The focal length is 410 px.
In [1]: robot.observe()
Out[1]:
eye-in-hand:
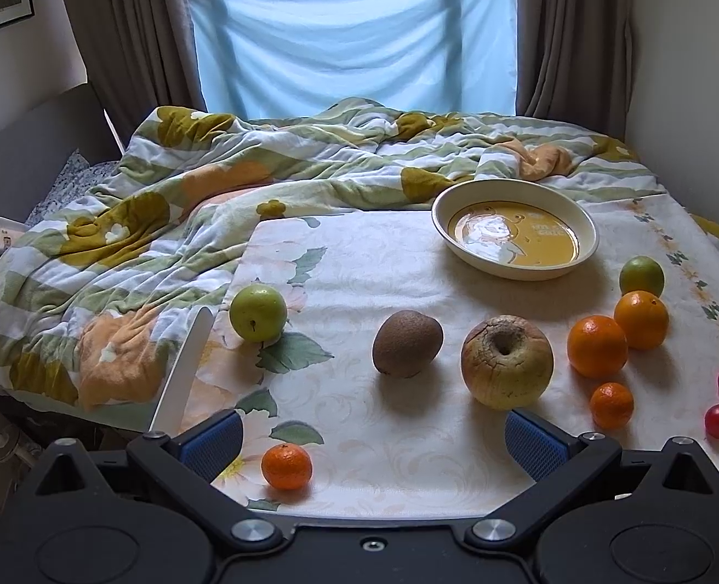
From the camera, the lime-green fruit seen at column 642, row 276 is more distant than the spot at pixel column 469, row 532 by 28.9 cm.
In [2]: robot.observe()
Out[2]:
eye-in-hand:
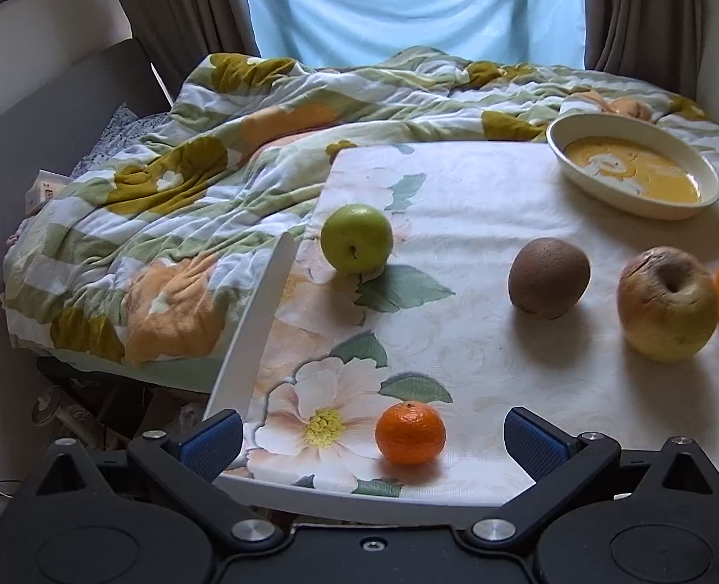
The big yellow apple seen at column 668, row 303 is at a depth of 18.1 cm.
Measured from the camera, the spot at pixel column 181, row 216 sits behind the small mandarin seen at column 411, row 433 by 61.2 cm.
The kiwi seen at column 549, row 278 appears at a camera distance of 23.4 cm.
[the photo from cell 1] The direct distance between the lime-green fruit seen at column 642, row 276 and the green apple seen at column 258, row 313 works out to 37.9 cm.
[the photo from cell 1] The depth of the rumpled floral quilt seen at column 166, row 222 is 96.2 cm.
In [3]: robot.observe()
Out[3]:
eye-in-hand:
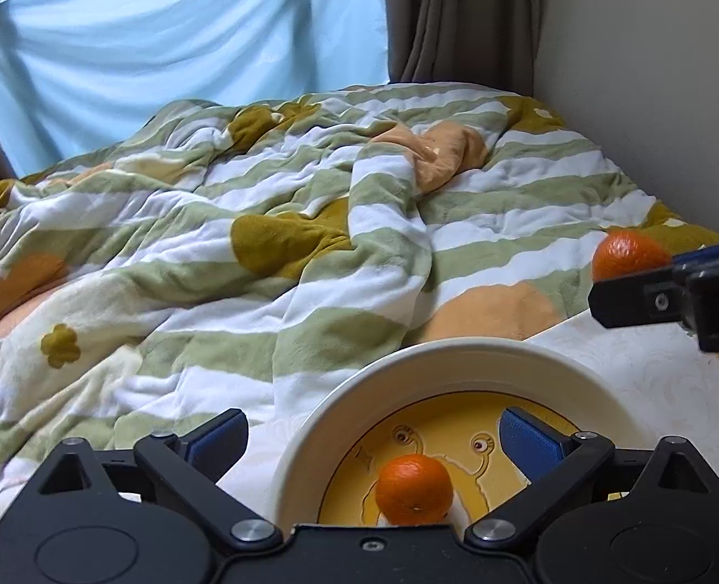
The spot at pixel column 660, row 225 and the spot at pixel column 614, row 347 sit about 39.4 cm from each other.
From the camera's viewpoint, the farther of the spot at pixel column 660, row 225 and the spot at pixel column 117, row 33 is the spot at pixel column 117, row 33.
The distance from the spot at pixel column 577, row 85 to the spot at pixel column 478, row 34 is 34.7 cm.
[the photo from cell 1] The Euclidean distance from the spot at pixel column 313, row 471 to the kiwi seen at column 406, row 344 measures 12.1 cm.
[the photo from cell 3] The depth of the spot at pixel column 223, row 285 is 54.0 cm.
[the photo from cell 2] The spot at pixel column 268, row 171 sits 80.7 cm from the camera.
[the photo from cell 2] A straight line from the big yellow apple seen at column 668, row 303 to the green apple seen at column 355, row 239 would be 20.8 cm long.
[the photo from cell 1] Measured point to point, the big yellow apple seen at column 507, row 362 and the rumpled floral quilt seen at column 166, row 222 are 94.6 cm apart.
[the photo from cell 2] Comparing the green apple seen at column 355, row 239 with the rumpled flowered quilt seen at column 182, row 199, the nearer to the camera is the green apple.
